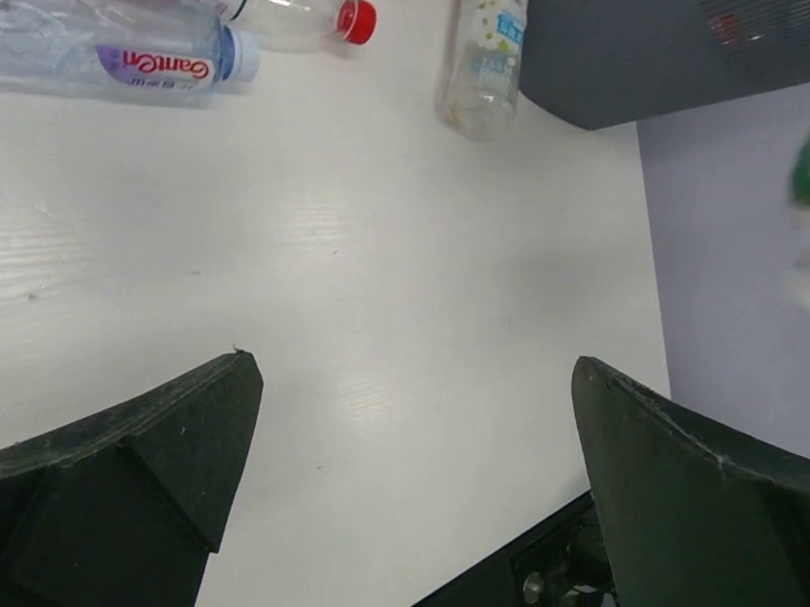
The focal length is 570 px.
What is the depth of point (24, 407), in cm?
31.1
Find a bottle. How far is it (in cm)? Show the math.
Location: (483, 86)
Opposite edges: (453, 56), (519, 63)
Apparent size = √((519 - 453)² + (63 - 56)²) = 66 px
Actual size ≈ 5.8 cm
Depth = focal length · actual size / apparent size = 570 · 5.8 / 66 = 50.1 cm
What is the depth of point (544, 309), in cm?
60.5
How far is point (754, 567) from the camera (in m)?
0.064
